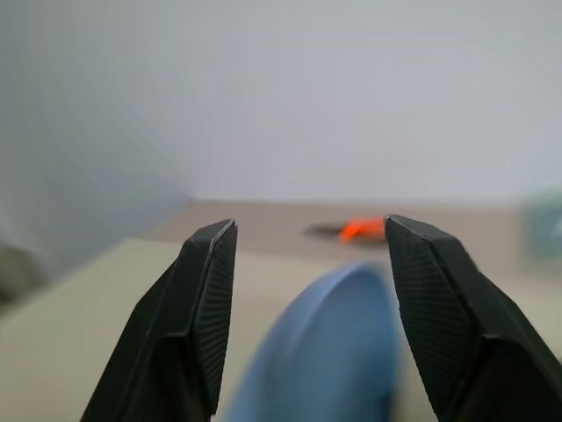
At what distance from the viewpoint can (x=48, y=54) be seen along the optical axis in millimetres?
837

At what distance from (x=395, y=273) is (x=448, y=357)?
0.107ft

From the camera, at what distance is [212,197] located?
81.2 cm

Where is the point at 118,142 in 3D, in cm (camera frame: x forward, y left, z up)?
(86.5, 39.7, 17.1)

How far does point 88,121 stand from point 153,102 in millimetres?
231

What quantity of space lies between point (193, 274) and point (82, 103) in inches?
37.74

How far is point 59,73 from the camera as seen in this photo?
2.780 ft

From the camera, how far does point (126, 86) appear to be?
0.780m

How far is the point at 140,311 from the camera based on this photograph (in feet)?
0.211

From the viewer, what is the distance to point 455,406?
6.5cm

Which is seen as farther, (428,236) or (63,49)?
(63,49)

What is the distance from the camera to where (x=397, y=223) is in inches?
3.66

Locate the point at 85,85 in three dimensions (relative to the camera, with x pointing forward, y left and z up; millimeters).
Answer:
(828, 460, 301)

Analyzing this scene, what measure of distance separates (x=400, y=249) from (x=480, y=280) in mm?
27

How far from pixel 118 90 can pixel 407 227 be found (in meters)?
0.858

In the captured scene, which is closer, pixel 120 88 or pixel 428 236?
pixel 428 236

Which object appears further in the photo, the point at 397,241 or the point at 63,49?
the point at 63,49

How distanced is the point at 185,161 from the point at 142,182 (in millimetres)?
170

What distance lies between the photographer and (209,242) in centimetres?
7.5

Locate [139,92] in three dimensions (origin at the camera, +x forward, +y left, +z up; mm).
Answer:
(773, 308, 265)

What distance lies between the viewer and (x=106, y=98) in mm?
816
